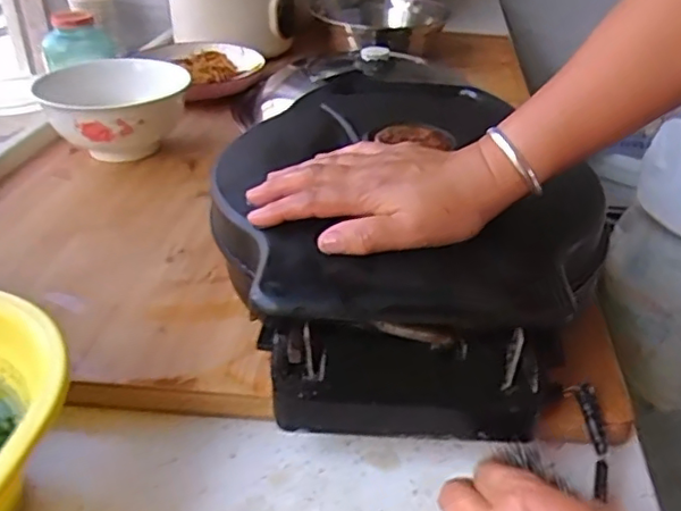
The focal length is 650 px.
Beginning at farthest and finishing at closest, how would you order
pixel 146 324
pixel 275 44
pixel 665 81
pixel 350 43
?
pixel 275 44
pixel 350 43
pixel 146 324
pixel 665 81

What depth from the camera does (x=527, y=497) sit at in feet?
0.979

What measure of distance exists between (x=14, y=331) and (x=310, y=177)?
7.77 inches

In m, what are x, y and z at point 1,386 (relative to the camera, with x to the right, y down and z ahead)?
(-0.203, 0.078, 0.418)

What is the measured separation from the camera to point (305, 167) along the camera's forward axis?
43.1cm

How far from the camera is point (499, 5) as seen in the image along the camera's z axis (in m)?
1.928

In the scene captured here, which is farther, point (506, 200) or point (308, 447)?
point (308, 447)

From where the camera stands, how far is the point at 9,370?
1.358 feet

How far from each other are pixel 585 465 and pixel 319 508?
0.172 metres

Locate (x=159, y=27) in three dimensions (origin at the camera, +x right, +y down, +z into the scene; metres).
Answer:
(-0.322, -0.411, 1.173)

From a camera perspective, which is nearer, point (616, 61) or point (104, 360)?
point (616, 61)

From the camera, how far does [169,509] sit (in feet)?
1.311

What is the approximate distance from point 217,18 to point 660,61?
828 mm

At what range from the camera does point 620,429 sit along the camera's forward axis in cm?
41.4

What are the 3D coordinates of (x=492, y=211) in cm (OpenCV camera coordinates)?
(9.3, -2.7, 38.6)

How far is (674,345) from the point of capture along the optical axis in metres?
1.474

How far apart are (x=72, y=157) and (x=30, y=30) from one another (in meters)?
0.592

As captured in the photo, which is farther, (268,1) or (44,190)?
(268,1)

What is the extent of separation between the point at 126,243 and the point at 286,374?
26.7cm

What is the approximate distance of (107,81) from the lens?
2.506 feet

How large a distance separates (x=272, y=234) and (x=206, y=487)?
0.519 feet

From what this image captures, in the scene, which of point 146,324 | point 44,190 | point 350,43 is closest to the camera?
point 146,324

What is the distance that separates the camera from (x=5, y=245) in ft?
1.908
